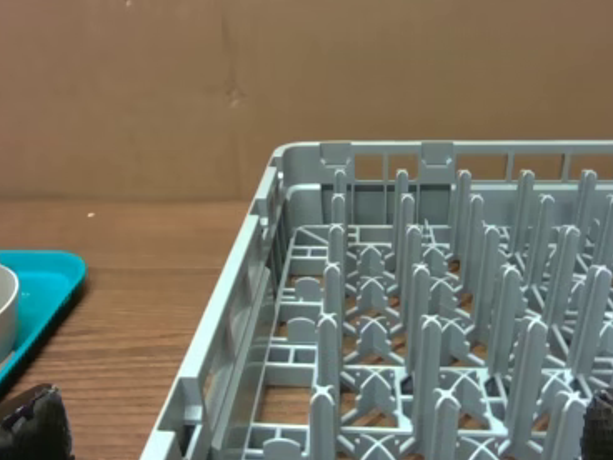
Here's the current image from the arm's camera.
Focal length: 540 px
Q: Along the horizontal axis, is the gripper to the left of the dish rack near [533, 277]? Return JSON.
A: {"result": true}
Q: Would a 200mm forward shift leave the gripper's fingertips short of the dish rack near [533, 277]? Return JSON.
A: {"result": true}
